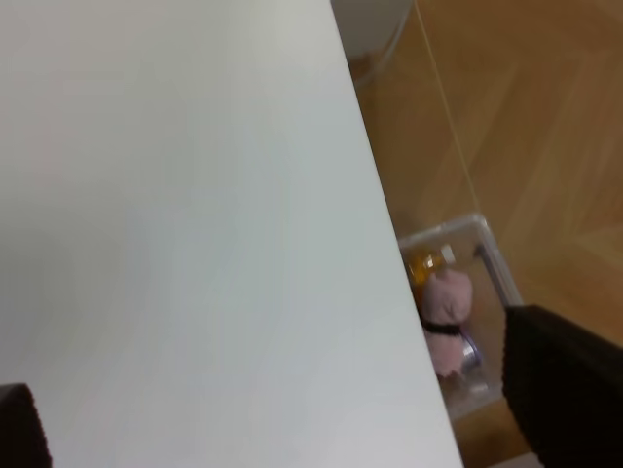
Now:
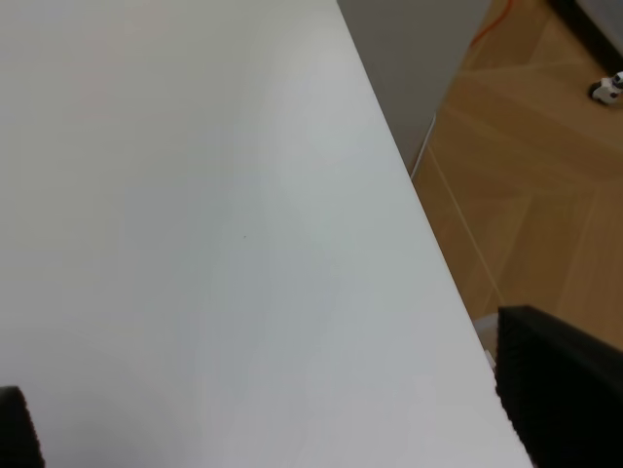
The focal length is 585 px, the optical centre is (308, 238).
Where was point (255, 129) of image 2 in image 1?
[215, 151]
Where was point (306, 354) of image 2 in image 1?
[264, 414]
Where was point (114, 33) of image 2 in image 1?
[51, 17]
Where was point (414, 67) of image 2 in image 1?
out of view
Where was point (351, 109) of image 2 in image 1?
[318, 122]
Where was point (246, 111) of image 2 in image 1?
[205, 128]
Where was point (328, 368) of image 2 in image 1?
[285, 427]
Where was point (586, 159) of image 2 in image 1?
[578, 26]
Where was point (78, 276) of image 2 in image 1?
[42, 339]
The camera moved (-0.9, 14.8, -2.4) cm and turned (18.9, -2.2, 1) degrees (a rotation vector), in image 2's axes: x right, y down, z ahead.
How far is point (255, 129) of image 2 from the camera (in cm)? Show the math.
Same point in image 1: (215, 151)
Lens distortion: small
With the camera's turn undone = (215, 151) rotated by (-18.9, 2.2, -1) degrees = (238, 347)
Parallax in y = 347 − 129 = 218 px
Pixels from centre = 347 − 238 = 109 px
Depth = (focal length × move down − pixels from centre × move ahead) / parallax = (585 × 14.8 − 109 × (-2.4)) / 218 = (8658 − (-261.6)) / 218 = 8919.6 / 218 = 40.9 cm
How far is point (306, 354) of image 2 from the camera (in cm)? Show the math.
Same point in image 1: (264, 414)
Lens distortion: small
With the camera's turn undone = (264, 414) rotated by (-18.9, 2.2, -1) degrees = (286, 657)
Parallax in y = 657 − 354 = 303 px
Pixels from centre = 657 − 238 = 419 px
Depth = (focal length × move down − pixels from centre × move ahead) / parallax = (585 × 14.8 − 419 × (-2.4)) / 303 = (8658 − (-1005.6)) / 303 = 9663.6 / 303 = 31.9 cm
